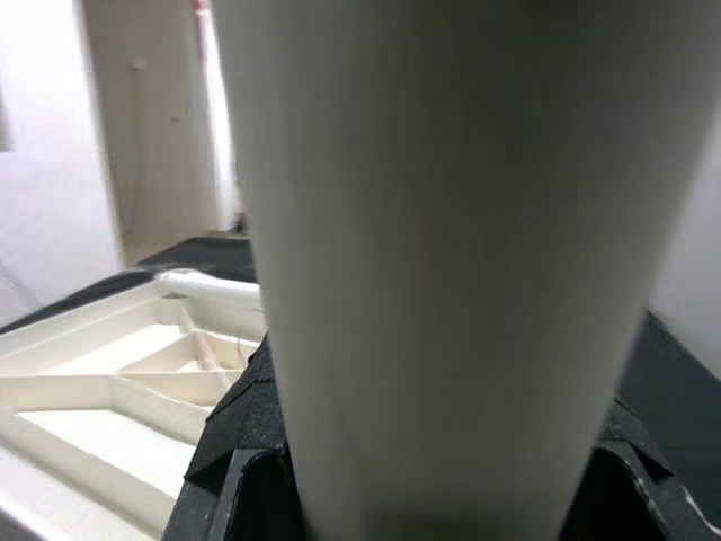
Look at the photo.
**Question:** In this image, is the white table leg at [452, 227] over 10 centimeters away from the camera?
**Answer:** nope

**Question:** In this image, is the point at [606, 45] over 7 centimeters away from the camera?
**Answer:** nope

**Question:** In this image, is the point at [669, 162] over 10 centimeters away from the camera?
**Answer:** nope

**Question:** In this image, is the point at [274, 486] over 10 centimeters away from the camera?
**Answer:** nope

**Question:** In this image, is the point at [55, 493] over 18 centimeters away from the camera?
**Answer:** yep

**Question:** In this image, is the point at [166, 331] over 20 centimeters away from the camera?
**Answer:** yep

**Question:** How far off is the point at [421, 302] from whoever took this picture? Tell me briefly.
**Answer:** Maybe 5 centimeters.

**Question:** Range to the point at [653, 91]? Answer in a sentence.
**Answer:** It's about 4 centimeters away.

